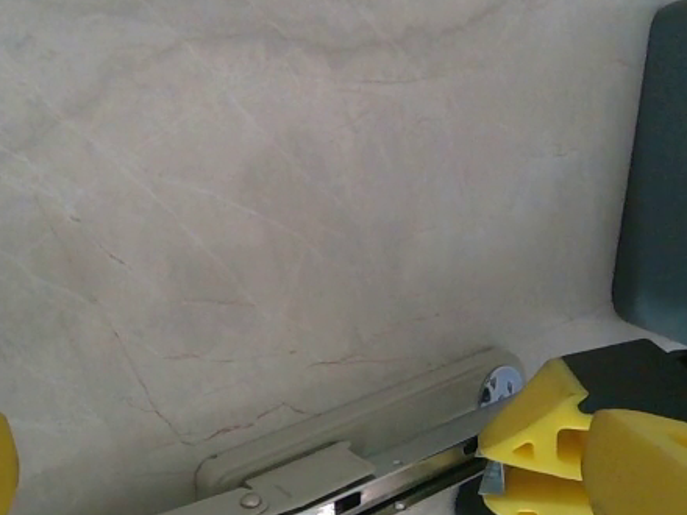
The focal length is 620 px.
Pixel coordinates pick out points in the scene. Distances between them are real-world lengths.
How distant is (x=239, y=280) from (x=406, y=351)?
0.080m

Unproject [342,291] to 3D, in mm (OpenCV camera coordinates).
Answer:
(-1, 11, 214)

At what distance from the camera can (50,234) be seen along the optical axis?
0.150 m

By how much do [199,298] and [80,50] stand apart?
7.6 cm

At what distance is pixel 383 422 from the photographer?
0.227 metres

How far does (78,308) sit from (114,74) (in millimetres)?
63

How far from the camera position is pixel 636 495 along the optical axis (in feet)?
0.283

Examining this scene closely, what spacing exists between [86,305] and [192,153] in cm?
5.1

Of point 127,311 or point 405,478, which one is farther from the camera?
point 405,478

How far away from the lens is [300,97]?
0.192 m

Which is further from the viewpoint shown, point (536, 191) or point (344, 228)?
point (536, 191)

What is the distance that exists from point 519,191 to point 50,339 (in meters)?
0.196

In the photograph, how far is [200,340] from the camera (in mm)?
182

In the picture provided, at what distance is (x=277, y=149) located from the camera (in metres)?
0.189

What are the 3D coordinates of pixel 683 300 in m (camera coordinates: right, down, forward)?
(0.156, 0.019, 0.297)

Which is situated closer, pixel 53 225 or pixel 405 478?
pixel 53 225

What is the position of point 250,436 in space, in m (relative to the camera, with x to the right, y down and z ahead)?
(-0.030, 0.057, 0.198)

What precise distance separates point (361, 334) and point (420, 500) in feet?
0.186

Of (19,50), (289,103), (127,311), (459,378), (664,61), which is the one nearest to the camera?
(19,50)

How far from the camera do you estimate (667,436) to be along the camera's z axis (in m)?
0.084

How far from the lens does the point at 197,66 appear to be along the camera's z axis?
0.168 meters

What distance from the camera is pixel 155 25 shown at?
6.26 inches

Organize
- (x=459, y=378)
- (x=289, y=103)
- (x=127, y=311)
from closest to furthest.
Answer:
(x=127, y=311) < (x=289, y=103) < (x=459, y=378)
